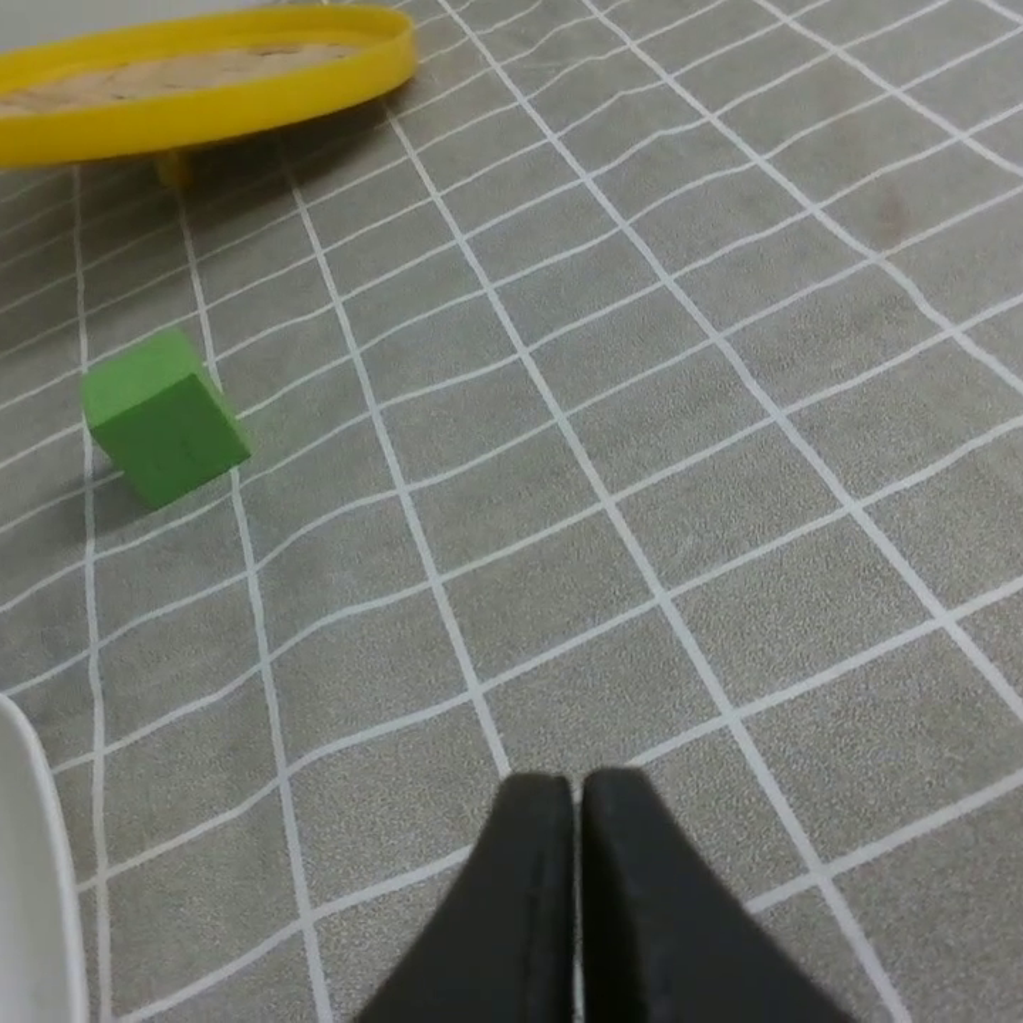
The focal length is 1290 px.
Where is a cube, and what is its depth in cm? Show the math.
Pixel: (154, 407)
Opposite edges: (122, 352), (196, 487)
Apparent size = √((196 - 122)² + (487 - 352)²) = 154 px
Physical size ≈ 4.8 cm
Depth = focal length · physical size / apparent size = 1290 · 4.8 / 154 = 40.2 cm
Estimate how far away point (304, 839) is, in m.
0.283
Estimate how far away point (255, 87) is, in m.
0.470
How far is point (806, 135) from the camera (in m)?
0.422
